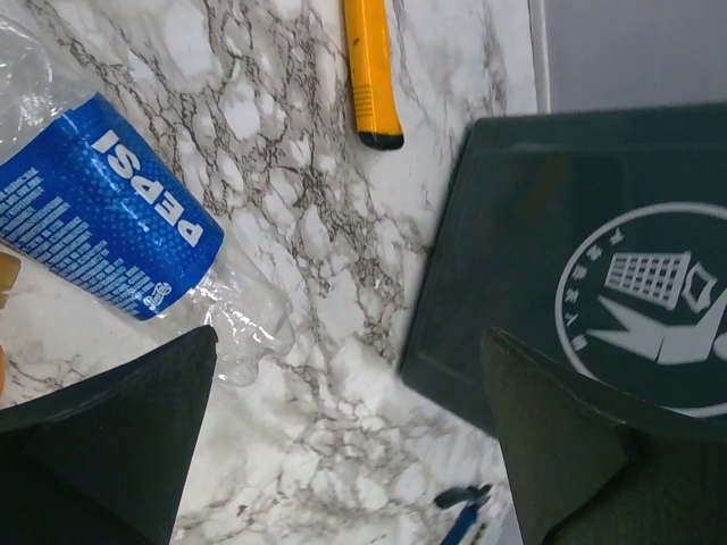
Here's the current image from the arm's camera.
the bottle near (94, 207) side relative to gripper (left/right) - left
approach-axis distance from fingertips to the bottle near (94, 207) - 4.3 centimetres
